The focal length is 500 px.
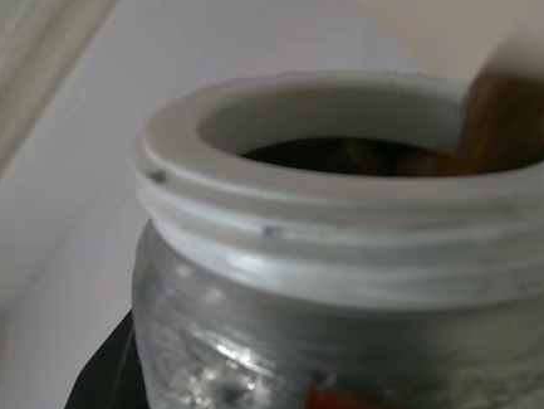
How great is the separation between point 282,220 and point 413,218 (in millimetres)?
17

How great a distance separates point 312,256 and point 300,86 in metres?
0.024

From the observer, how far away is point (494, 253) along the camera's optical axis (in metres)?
0.068

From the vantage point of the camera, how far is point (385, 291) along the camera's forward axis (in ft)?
0.221

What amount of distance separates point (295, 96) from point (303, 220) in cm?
1.9

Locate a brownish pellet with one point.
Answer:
(508, 120)

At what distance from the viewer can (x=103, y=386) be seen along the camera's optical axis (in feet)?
0.202

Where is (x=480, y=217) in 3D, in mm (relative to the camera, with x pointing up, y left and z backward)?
(-2, -28, -67)

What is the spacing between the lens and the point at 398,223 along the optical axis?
0.065 meters

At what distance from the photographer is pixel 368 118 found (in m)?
0.073

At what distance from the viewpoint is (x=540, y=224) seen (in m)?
0.071

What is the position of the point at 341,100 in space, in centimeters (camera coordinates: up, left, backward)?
(1.5, -1.0, -7.2)

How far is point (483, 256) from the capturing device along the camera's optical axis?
0.223 ft

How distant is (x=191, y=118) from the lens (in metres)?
0.065

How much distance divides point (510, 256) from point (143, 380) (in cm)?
5.3
